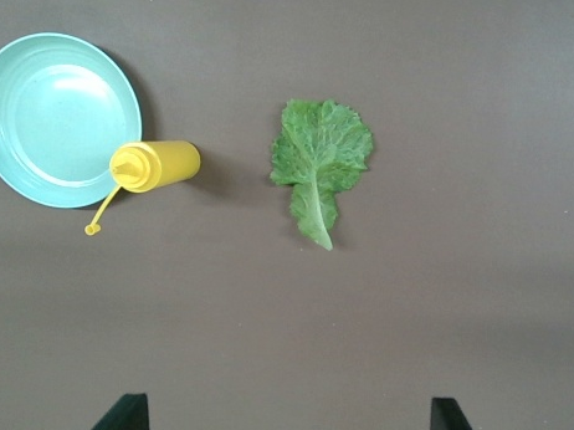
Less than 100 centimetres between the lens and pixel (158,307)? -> yes
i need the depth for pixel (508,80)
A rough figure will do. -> approximately 53 centimetres
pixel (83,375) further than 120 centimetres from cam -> no
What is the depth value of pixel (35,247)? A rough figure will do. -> approximately 64 centimetres
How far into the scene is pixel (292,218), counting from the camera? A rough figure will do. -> approximately 59 centimetres
